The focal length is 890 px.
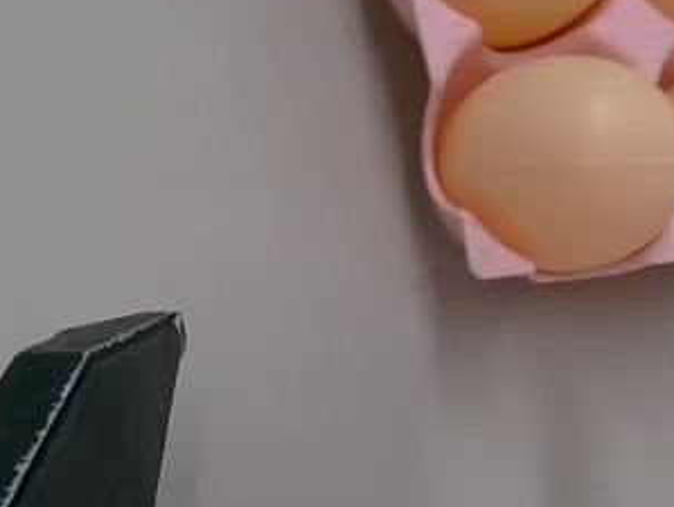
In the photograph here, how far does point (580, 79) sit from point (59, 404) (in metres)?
0.11

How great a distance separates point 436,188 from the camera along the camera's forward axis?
16.3cm

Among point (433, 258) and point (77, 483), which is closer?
point (77, 483)

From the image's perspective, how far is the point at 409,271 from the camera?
0.571 ft

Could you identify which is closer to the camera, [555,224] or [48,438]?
[48,438]

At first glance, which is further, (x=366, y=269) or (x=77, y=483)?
(x=366, y=269)

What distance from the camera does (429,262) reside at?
6.95 inches

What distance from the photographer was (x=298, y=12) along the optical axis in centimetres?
19.5

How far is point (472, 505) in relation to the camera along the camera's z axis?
15.5 cm

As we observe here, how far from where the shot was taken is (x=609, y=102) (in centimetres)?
15.1

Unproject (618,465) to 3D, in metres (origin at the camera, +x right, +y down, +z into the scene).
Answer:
(0.054, 0.041, 0.167)

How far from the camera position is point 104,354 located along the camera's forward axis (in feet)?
0.25

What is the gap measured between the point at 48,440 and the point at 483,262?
0.319 ft

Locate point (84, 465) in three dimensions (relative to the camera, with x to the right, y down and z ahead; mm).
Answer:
(-20, 17, 71)

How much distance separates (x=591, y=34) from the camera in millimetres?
169

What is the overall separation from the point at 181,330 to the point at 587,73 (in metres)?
0.09

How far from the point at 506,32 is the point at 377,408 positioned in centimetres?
7.5

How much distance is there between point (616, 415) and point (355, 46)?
9.6 centimetres

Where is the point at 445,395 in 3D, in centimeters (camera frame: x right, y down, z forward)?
(2.0, 2.6, 16.4)

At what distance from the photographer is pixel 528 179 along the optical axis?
15.1cm

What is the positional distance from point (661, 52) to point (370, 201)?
0.07 meters
